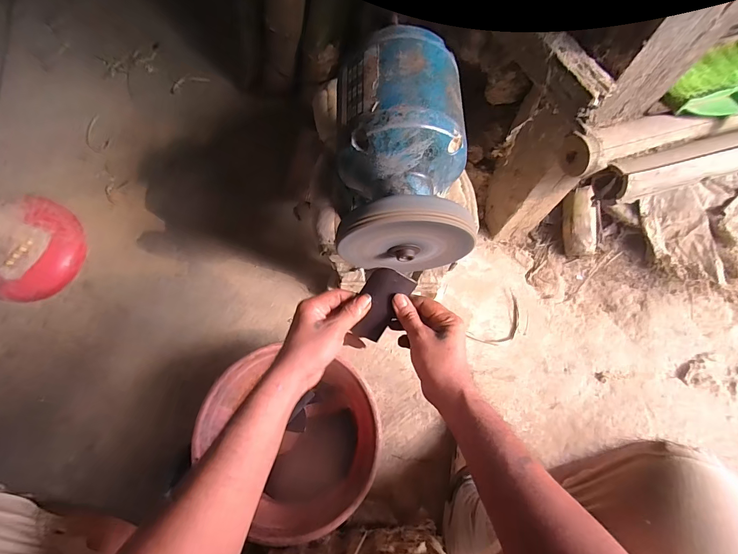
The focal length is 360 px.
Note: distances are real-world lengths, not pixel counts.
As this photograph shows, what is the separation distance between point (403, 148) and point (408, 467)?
623 millimetres

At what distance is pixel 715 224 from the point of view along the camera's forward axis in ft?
2.637

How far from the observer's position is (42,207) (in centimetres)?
78.0

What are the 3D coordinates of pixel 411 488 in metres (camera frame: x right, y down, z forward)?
(0.083, 0.414, 0.705)

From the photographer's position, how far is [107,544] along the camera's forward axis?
39.0cm

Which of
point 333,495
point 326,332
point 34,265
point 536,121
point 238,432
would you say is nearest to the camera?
point 238,432

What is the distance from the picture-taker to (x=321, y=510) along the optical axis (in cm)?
65.3

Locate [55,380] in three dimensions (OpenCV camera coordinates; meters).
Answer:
(-0.655, 0.215, 0.751)

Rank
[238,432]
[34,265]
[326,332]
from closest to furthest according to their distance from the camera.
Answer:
1. [238,432]
2. [326,332]
3. [34,265]

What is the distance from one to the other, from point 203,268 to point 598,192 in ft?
2.543

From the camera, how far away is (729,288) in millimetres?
839

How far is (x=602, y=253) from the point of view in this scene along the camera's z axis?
0.885m

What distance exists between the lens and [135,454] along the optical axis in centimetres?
69.2

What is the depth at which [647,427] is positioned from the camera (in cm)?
75.5

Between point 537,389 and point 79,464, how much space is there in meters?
0.936

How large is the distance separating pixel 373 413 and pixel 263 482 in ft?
1.051

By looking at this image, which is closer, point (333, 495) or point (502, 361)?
point (333, 495)

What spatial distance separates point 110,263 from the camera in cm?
80.6

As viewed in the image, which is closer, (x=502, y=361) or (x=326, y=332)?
(x=326, y=332)

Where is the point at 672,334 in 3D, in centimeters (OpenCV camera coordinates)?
(69.1, 13.0, 82.0)

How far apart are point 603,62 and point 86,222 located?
1016 mm

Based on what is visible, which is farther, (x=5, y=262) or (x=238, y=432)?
(x=5, y=262)

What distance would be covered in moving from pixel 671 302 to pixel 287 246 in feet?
2.959
